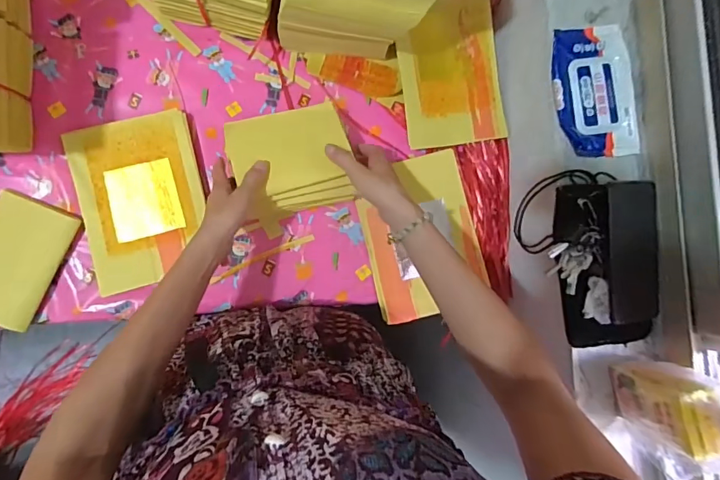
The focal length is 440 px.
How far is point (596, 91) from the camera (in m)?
0.562
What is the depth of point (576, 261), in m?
0.522
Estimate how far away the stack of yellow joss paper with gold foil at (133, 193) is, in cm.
62.6
